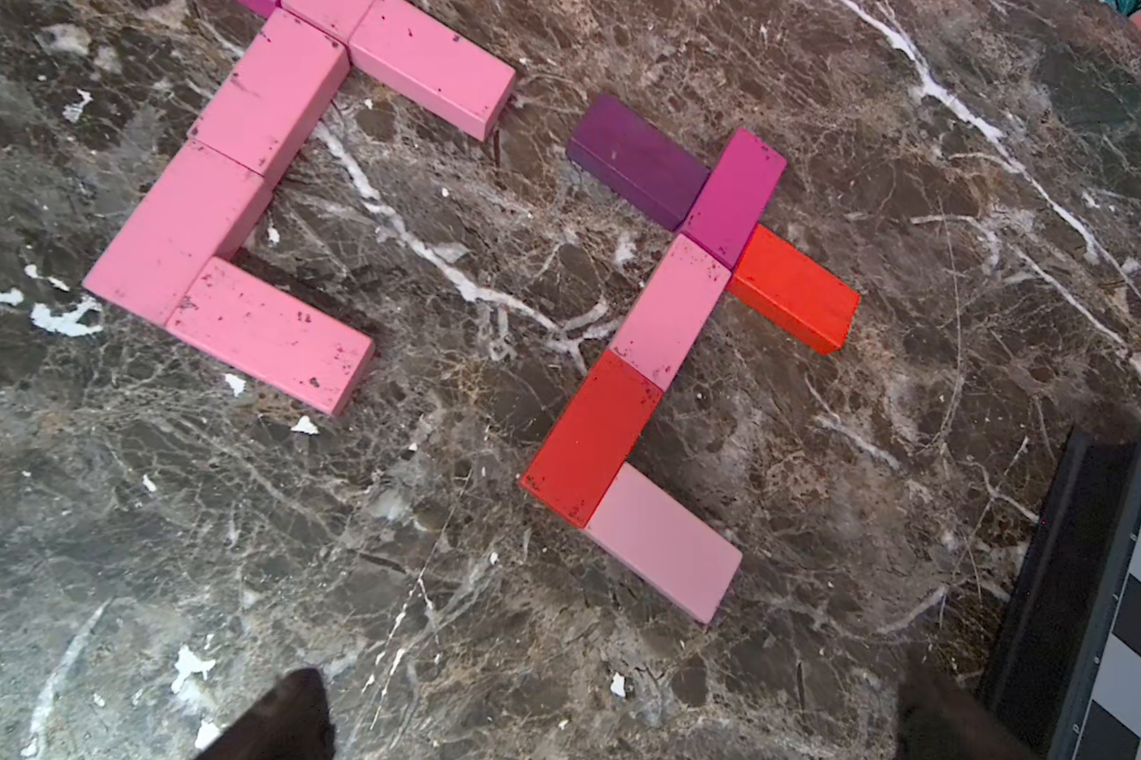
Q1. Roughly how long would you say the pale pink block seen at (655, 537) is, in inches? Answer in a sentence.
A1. Along its longest axis, the pale pink block seen at (655, 537) measures 2.4 inches.

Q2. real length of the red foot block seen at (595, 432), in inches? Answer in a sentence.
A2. The physical length of the red foot block seen at (595, 432) comes to roughly 2.4 inches.

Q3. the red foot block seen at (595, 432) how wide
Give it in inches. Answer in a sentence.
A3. From the image, the width of the red foot block seen at (595, 432) is estimated at 1.2 inches.

